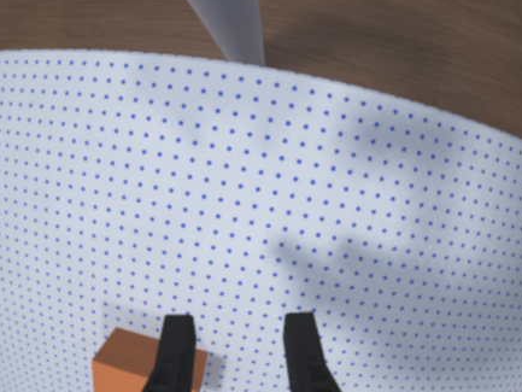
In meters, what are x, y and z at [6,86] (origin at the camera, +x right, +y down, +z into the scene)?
(-0.167, -0.075, 0.175)

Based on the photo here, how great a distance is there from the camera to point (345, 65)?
0.914 m

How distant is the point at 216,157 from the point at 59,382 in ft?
0.754

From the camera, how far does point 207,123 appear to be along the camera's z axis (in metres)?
0.178

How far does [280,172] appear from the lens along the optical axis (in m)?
0.182

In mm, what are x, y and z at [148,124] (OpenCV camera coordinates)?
(-61, -39, 179)

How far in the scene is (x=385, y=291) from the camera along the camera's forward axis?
0.637ft

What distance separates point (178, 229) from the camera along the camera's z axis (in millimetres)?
190

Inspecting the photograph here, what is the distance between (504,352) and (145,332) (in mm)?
272

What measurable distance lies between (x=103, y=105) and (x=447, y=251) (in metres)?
0.222

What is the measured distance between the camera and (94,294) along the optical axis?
201 mm

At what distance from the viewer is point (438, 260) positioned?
0.189 meters

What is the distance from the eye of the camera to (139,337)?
0.664 ft

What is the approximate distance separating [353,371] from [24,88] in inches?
11.34

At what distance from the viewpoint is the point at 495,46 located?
873mm

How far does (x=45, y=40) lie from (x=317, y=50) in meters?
0.890

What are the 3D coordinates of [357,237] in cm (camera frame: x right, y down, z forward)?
(5.5, 2.3, 18.8)
